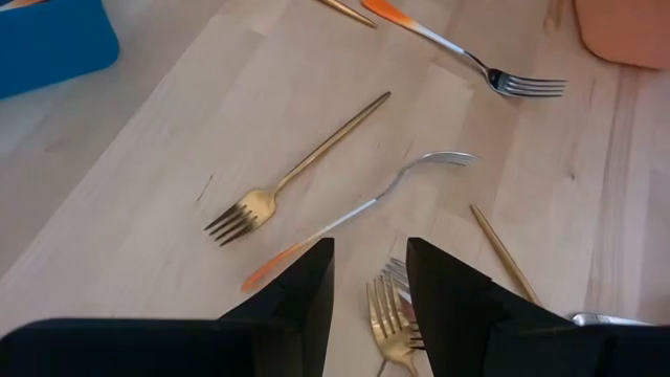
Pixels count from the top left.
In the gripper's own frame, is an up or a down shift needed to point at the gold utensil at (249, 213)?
down

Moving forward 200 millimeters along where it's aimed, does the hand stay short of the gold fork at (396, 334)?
no

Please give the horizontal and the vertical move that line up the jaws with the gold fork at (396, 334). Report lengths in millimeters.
right by 29 millimeters, down by 116 millimeters

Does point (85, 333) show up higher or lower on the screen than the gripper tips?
lower

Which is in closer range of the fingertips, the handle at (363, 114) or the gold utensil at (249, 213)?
the gold utensil

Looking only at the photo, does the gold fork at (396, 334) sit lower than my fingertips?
yes

